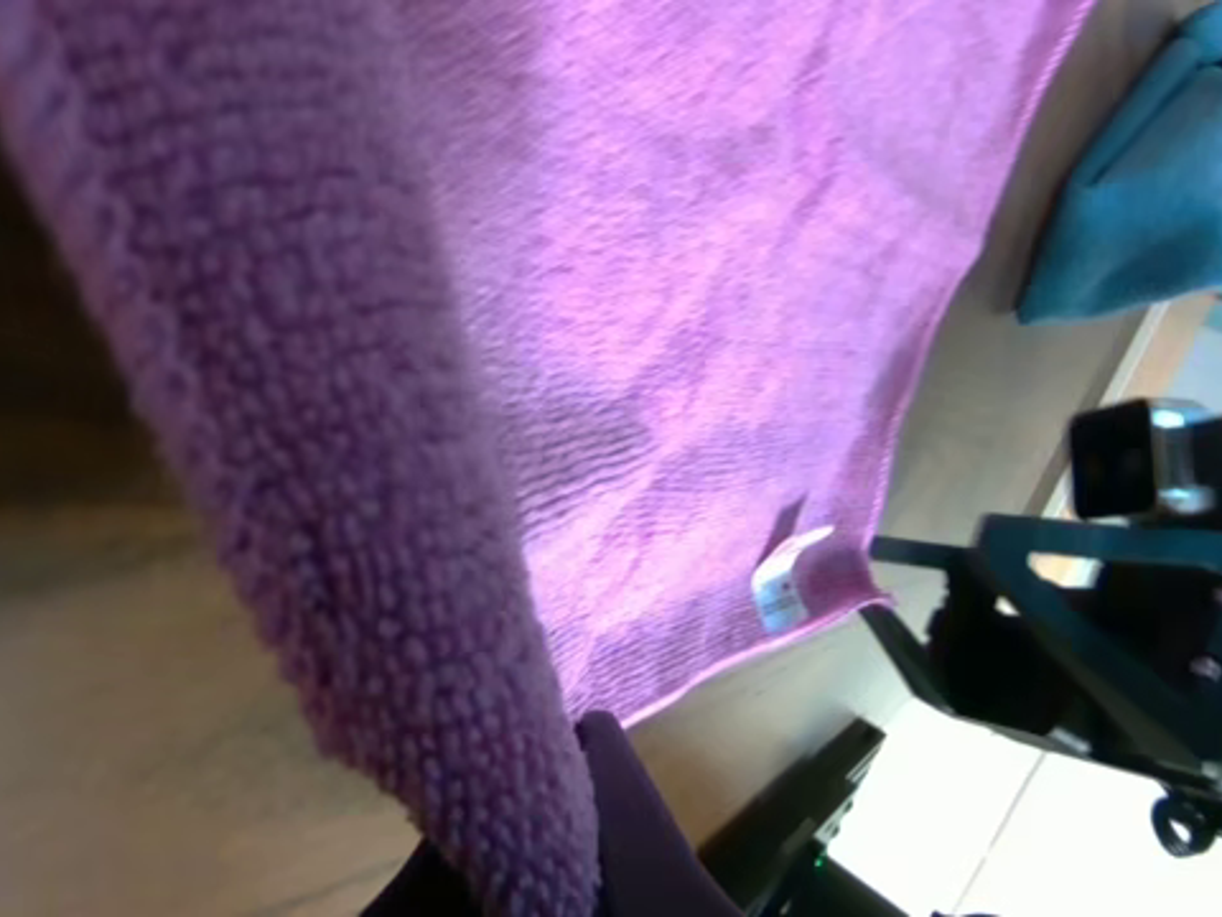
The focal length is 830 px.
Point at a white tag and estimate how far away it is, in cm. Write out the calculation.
Position in the image: (782, 610)
Endpoints: (769, 632), (796, 537)
Span in the image = √((796 − 769)² + (632 − 537)²) = 99 px
True span ≈ 3.1 cm
Distance from the camera = focal length × true span / span in the image = 830 × 3.1 / 99 = 26.0 cm
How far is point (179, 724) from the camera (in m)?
0.111
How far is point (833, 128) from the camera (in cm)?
16.8
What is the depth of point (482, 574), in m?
0.079
